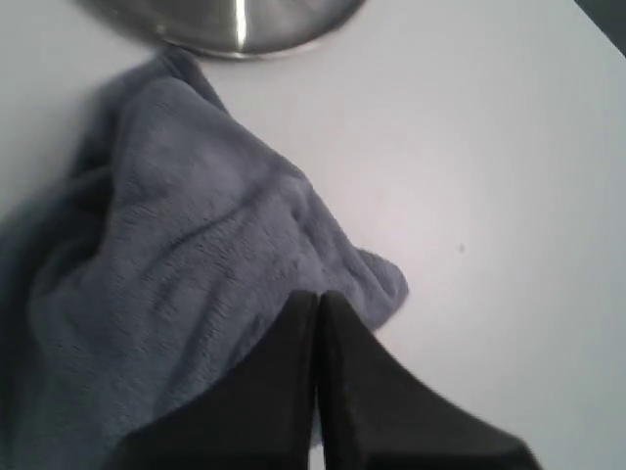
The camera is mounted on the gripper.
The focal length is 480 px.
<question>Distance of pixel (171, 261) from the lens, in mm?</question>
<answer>213 mm</answer>
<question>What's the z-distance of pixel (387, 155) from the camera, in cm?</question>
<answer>40 cm</answer>
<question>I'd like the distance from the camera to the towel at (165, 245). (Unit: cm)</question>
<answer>22 cm</answer>
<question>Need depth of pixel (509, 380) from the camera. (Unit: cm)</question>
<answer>41 cm</answer>
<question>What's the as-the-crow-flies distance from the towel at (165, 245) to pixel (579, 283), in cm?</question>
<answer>39 cm</answer>
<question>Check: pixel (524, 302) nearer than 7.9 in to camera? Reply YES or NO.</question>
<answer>NO</answer>
